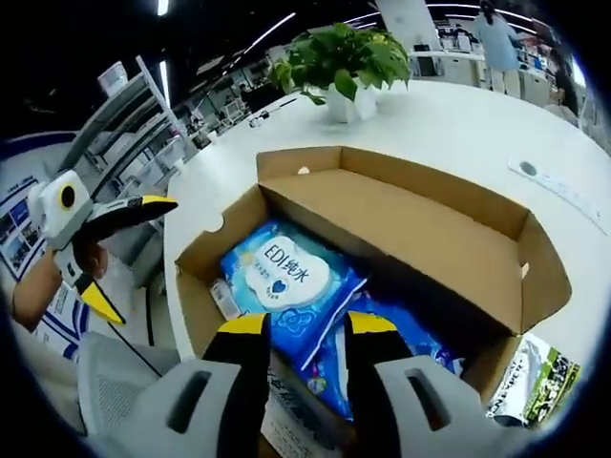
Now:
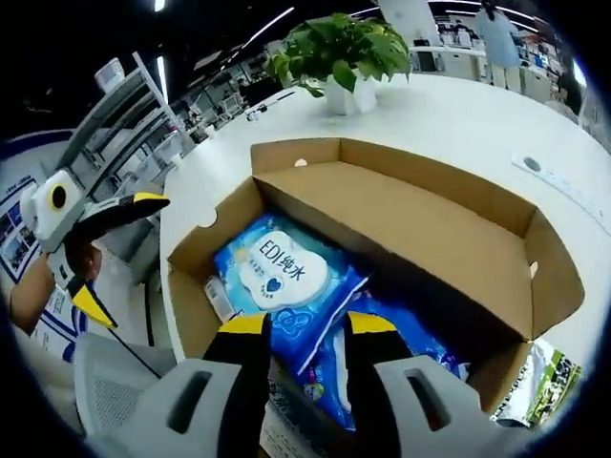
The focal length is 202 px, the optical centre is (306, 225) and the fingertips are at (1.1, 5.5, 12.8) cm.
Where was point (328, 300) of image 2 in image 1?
[330, 300]
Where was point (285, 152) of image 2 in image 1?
[289, 160]
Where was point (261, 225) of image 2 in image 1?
[265, 230]
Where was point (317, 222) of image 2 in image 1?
[319, 228]
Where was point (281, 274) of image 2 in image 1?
[285, 276]
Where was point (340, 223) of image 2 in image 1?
[340, 228]
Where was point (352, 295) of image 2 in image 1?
[352, 295]
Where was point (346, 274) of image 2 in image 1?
[346, 276]
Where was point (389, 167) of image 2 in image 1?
[388, 175]
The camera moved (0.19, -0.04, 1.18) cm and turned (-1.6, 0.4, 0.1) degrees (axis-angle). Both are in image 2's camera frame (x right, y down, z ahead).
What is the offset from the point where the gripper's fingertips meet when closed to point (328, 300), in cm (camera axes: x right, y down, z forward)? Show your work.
Match in image 1: (330, 300)
Lens distortion: small
Corrected for the turn = (330, 300) rotated by (1.6, -0.4, -0.1) degrees = (328, 294)
Disparity in y = 294 - 300 = -6 px, too small to triangulate
Depth ≈ 14.6 cm
Right of the camera ≈ 1.7 cm
Down from the camera ≈ 5.7 cm
Offset = (right, down, depth) - fingertips = (1.7, 5.7, 14.6) - (1.1, 5.5, 12.8) = (0.6, 0.2, 1.8) cm
Would the fingertips close on that exact spot? no
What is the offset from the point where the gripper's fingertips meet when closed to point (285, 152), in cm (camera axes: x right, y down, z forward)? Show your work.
Match in image 1: (289, 160)
Lens distortion: small
Corrected for the turn = (289, 160) rotated by (1.6, -0.4, -0.1) degrees = (287, 154)
Disparity in x = 287 - 285 = 2 px, too small to triangulate
Depth ≈ 25.3 cm
Right of the camera ≈ -2.7 cm
Down from the camera ≈ -9.7 cm
Offset = (right, down, depth) - fingertips = (-2.7, -9.7, 25.3) - (1.1, 5.5, 12.8) = (-3.8, -15.2, 12.5) cm
Would the fingertips close on that exact spot? no
